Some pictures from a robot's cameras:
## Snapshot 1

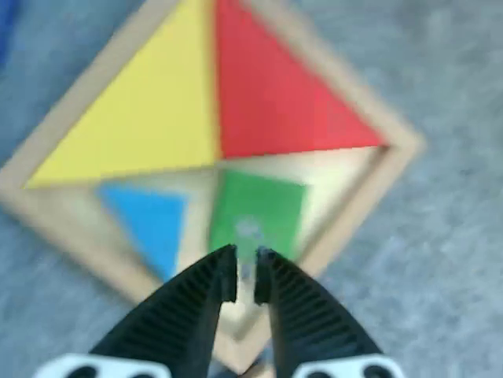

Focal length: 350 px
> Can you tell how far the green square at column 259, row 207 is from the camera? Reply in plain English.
Approximately 0.145 m.
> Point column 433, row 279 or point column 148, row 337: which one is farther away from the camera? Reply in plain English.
My answer is point column 433, row 279.
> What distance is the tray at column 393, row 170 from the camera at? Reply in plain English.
The camera is 0.152 m from the tray at column 393, row 170.
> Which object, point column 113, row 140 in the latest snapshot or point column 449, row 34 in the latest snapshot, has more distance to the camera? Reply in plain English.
Point column 449, row 34 in the latest snapshot, I'd say.
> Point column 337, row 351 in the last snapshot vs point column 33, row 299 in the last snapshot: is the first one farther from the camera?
No.
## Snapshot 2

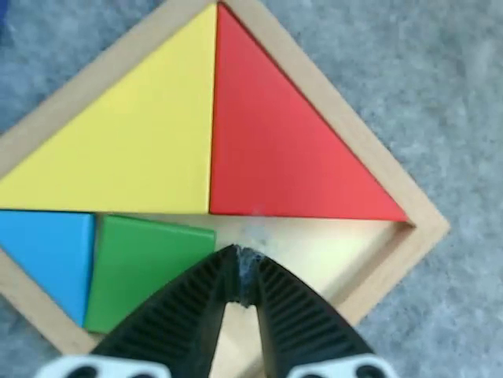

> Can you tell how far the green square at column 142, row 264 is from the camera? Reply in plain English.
The depth is 0.111 m.
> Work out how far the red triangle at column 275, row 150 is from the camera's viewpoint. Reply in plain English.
Roughly 0.117 m.
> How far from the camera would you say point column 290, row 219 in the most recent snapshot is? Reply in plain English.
The depth is 0.123 m.
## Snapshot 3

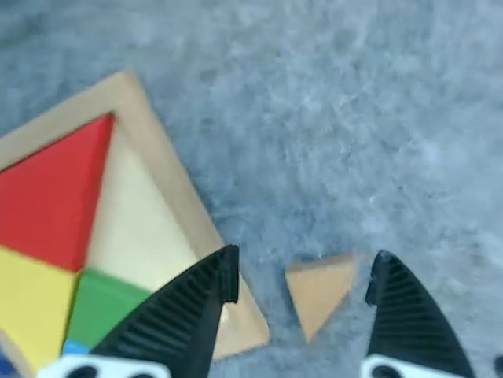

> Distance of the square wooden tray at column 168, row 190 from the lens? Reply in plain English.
Approximately 0.139 m.
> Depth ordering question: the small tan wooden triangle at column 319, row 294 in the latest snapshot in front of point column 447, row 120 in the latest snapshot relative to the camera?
No.
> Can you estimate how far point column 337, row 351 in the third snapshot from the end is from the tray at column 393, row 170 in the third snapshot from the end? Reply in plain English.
It comes to 0.093 m.
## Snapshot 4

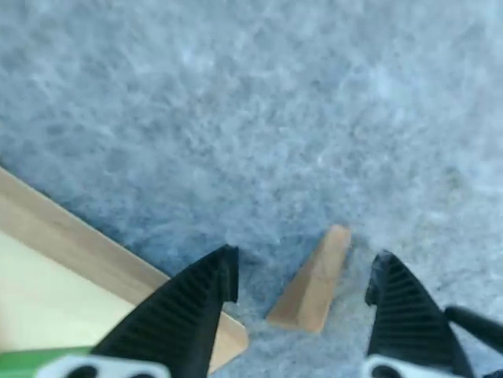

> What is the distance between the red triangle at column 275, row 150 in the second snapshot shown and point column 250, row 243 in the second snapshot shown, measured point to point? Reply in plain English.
Looks like 0.032 m.
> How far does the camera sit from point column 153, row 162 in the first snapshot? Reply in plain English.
Approximately 0.134 m.
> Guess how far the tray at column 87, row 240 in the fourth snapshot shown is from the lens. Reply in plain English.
It's 0.096 m away.
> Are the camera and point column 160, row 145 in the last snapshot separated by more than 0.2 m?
No.
